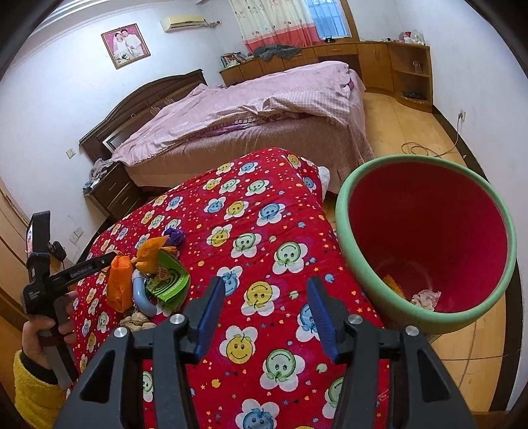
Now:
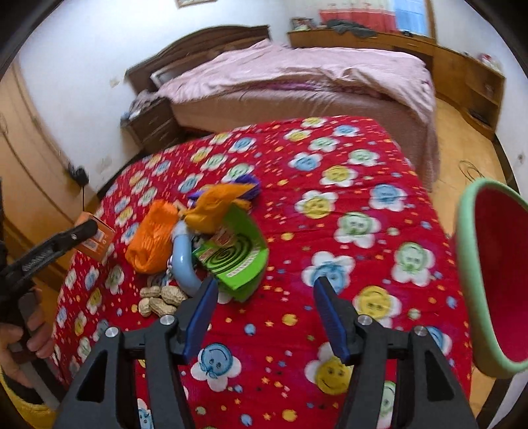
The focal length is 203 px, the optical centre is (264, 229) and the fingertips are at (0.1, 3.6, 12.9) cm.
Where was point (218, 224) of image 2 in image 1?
[156, 265]
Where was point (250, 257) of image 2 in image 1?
[178, 282]
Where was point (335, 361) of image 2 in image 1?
[238, 338]
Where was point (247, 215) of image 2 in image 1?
[172, 256]
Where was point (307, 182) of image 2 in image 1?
[215, 221]
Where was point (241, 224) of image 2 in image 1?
[168, 262]
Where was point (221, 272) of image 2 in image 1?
[159, 295]
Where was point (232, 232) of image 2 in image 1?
[166, 269]
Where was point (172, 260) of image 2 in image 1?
[133, 295]
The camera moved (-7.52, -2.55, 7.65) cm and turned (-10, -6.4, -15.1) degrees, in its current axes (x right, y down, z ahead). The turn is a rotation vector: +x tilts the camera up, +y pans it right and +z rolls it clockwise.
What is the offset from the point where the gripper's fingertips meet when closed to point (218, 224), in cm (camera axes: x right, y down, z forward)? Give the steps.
Same point in image 1: (156, 265)
Lens distortion: too large to triangulate
Estimated depth ≈ 17.3 cm
Right of the camera = (x - centre x) × depth / focal length = (218 - 264) × 17.3 / 203 = -3.9 cm
Down from the camera = (y - centre y) × depth / focal length = (224 - 229) × 17.3 / 203 = -0.4 cm
From the fingertips = (right, down, depth) - fingertips = (-3.9, -0.4, 17.3) - (0.1, 3.6, 12.9) = (-4.0, -4.0, 4.4) cm
Between the fingers? no
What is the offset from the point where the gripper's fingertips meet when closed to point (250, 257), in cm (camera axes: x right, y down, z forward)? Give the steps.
Same point in image 1: (178, 282)
Lens distortion: too large to triangulate
Estimated depth ≈ 16.6 cm
Right of the camera = (x - centre x) × depth / focal length = (250 - 264) × 16.6 / 203 = -1.1 cm
Down from the camera = (y - centre y) × depth / focal length = (257 - 229) × 16.6 / 203 = 2.3 cm
From the fingertips = (right, down, depth) - fingertips = (-1.1, 2.3, 16.6) - (0.1, 3.6, 12.9) = (-1.2, -1.3, 3.7) cm
Between the fingers? no
